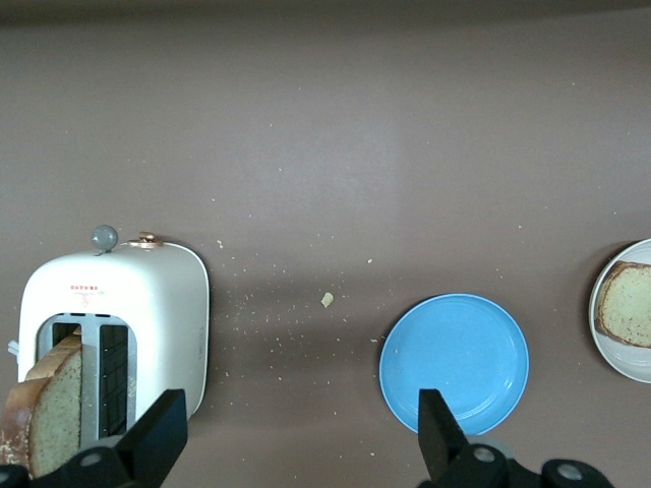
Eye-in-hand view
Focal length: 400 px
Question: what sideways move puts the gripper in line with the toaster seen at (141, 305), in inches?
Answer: left: 6.2 in

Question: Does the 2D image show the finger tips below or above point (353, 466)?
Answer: above

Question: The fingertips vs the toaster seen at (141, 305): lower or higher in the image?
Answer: lower

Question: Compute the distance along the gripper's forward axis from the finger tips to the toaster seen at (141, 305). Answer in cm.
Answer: 18.6 cm

